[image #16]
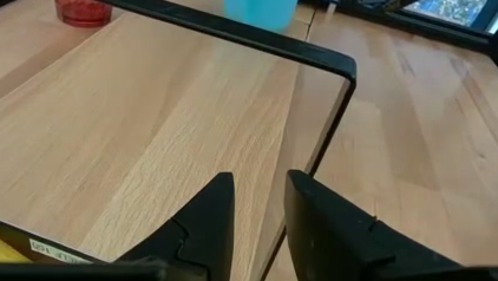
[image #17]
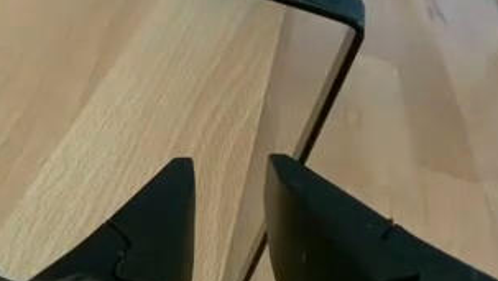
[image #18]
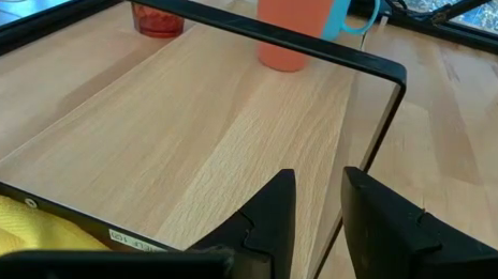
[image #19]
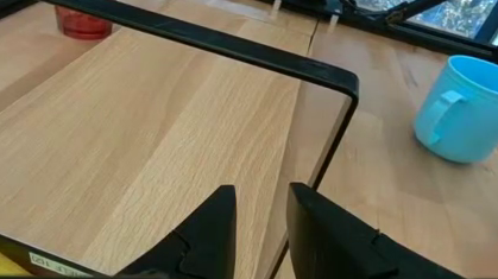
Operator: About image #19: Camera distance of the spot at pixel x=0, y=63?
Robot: 371 millimetres
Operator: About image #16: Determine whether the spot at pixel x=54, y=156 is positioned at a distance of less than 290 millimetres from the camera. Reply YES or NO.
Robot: YES
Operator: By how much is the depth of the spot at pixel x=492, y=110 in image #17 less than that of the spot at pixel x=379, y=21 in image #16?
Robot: 255 millimetres
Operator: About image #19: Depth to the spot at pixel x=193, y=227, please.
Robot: 77 millimetres
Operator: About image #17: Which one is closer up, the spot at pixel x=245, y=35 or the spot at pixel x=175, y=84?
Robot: The spot at pixel x=175, y=84
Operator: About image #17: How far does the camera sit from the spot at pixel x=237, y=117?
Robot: 291 millimetres
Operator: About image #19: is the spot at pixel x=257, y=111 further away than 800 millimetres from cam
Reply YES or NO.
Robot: NO
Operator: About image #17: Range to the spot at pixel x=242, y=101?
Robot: 305 millimetres
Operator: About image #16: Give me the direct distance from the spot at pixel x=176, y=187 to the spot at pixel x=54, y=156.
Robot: 78 millimetres
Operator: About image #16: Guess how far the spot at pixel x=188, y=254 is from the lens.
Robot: 63 millimetres
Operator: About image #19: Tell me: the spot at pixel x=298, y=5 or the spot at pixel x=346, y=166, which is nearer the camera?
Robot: The spot at pixel x=346, y=166
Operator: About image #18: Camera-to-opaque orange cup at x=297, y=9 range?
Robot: 340 millimetres
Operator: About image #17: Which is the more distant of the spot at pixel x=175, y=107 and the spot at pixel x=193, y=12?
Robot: The spot at pixel x=193, y=12
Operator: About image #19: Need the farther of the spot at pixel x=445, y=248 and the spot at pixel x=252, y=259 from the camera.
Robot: The spot at pixel x=445, y=248
